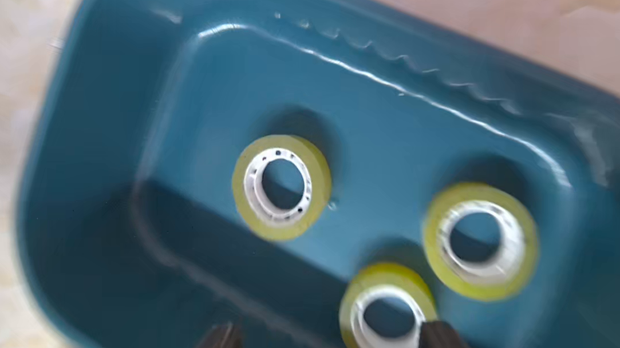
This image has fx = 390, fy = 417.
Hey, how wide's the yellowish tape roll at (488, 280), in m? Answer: 0.053 m
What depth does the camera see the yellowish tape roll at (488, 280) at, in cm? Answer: 17.8 cm
